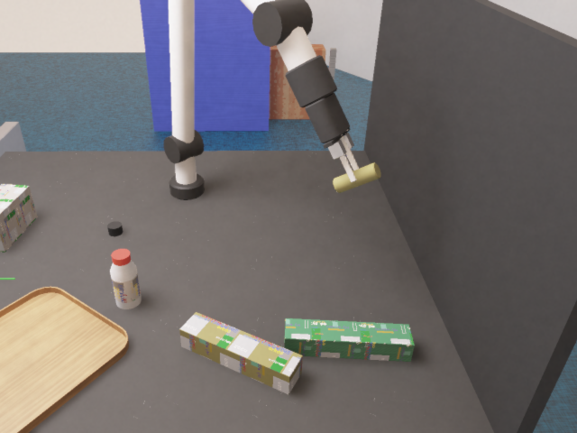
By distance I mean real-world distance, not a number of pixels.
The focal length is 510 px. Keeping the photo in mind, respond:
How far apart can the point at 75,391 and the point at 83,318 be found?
0.155 meters

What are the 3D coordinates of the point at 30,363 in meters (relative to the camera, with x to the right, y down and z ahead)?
(-0.395, 0.224, 0.753)

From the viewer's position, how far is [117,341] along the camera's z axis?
0.799 m

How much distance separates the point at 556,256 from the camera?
55.9cm

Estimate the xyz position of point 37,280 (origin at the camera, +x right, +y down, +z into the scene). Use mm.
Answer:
(-468, 119, 920)

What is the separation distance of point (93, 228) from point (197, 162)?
1.226 ft

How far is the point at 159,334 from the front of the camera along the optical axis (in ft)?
2.692

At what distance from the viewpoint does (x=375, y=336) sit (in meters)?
0.787

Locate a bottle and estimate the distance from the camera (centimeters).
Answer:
[124,280], 83.2 centimeters

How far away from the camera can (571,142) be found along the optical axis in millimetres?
533

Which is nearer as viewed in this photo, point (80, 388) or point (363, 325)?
point (80, 388)

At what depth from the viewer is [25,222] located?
3.451 ft

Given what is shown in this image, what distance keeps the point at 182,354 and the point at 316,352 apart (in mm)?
210

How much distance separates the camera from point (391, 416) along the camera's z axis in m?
0.712

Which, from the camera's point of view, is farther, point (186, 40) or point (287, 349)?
point (186, 40)

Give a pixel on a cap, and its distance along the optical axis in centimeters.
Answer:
(114, 228), 103.9 centimeters

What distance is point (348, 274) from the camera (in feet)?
3.193

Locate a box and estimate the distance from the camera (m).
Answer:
(349, 339), 0.779 m

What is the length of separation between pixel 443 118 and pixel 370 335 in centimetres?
38.2
